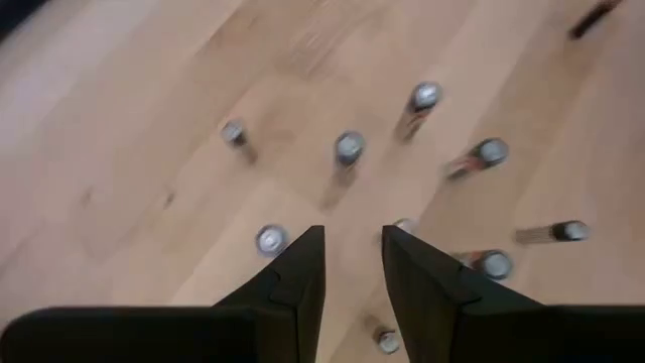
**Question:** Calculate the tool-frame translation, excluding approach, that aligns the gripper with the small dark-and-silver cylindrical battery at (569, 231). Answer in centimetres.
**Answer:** Right 11.3 cm, down 2.2 cm

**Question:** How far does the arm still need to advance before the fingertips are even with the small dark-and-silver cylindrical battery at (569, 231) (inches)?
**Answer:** ~1.9 in

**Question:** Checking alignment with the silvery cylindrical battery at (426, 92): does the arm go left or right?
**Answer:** Right

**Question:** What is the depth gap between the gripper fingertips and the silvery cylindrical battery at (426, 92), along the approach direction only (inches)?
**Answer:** ~3.2 in

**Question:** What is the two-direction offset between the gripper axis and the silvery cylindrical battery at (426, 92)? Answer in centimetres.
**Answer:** Right 4.3 cm, up 4.3 cm

